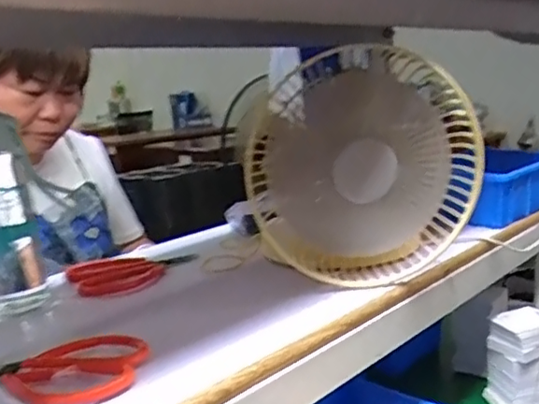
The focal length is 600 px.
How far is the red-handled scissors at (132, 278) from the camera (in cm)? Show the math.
Edge pixels: (65, 274), (197, 258)
True size across the view ≈ 12.9 cm
Size in pixels = √((197 − 65)² + (274 − 258)²) = 133 px
Depth = focal length × true size / size in pixels = 600 × 12.9 / 133 = 58.2 cm
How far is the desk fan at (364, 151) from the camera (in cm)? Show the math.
Edge pixels: (364, 44), (364, 287)
True size across the view ≈ 21.6 cm
Size in pixels = 287 − 44 = 243 px
Depth = focal length × true size / size in pixels = 600 × 21.6 / 243 = 53.3 cm
